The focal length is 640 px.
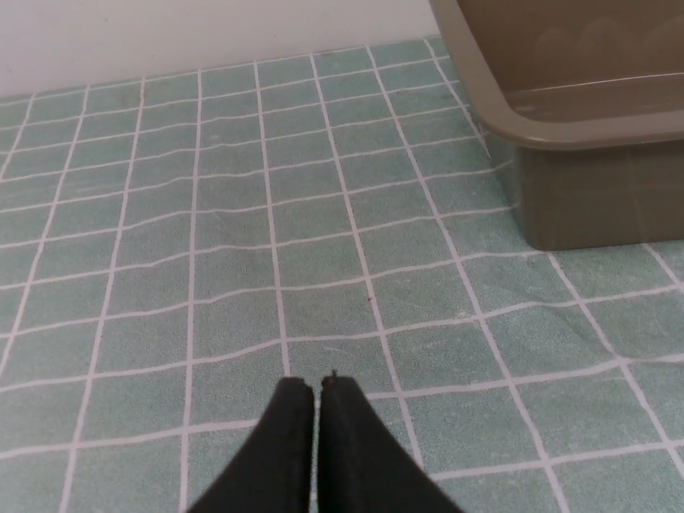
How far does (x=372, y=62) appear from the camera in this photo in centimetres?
53.2

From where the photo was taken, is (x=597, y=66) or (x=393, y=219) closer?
(x=393, y=219)

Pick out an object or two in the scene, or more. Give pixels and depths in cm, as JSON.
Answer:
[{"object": "olive-brown rectangular plastic bin", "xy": [620, 185], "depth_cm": 29.9}, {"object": "green towel-like tablecloth", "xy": [142, 284], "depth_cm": 34.8}]

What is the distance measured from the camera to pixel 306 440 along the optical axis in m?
0.09

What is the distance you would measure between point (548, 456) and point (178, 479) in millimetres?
147

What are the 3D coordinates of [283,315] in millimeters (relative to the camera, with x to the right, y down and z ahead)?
(-30, 30, 323)

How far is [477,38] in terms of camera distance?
434 mm

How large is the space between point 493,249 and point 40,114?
37.9cm

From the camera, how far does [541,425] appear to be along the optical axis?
268mm

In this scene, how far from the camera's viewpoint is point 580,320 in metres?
0.31

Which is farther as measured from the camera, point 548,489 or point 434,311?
point 434,311

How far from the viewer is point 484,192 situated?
15.32 inches

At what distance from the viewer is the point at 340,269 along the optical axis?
0.35m

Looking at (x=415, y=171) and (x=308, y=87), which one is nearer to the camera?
(x=415, y=171)

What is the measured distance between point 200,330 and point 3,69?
0.36 meters

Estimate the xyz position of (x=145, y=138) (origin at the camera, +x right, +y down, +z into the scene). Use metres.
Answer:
(-0.146, -0.088, 0.471)

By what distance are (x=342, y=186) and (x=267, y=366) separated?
0.15 metres

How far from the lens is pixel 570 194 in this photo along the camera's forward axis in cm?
30.5
